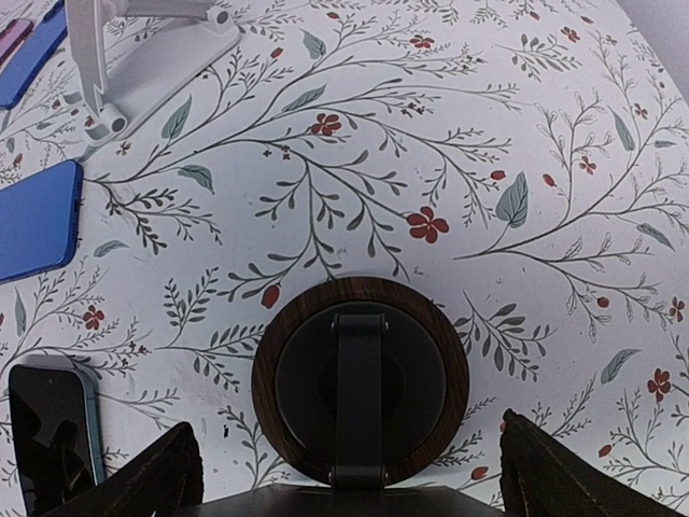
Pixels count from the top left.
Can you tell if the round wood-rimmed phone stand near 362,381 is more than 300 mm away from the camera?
No.
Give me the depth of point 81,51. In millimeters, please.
About 149 mm.
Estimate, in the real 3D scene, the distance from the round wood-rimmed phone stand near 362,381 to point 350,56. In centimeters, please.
About 18.2 cm.
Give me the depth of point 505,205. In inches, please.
About 6.8 in.
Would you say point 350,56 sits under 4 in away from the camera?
No.
